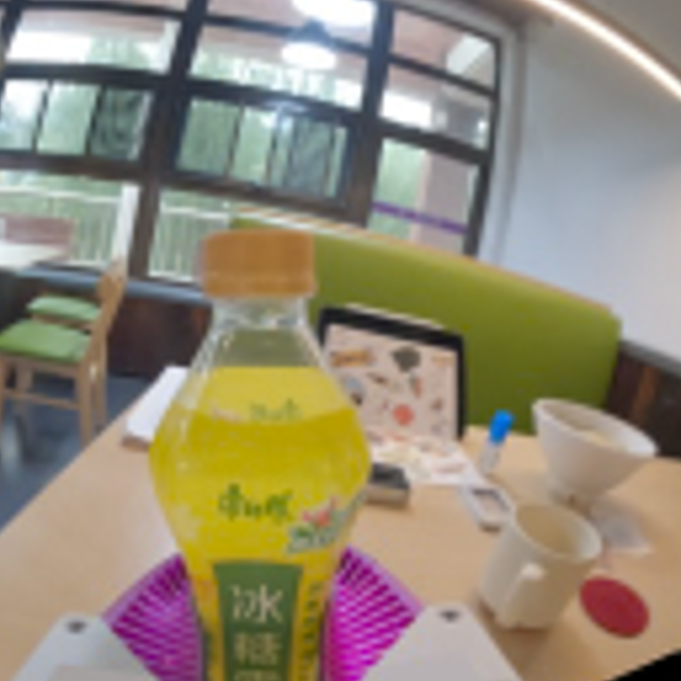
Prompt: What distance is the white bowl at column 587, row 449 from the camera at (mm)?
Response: 487 mm.

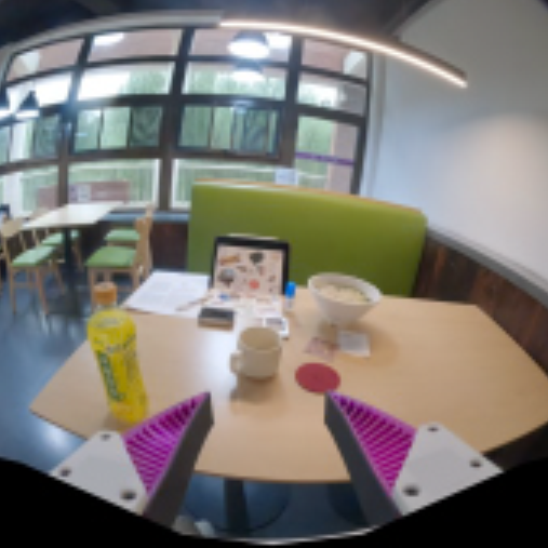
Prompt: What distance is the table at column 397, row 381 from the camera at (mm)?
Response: 538 mm.

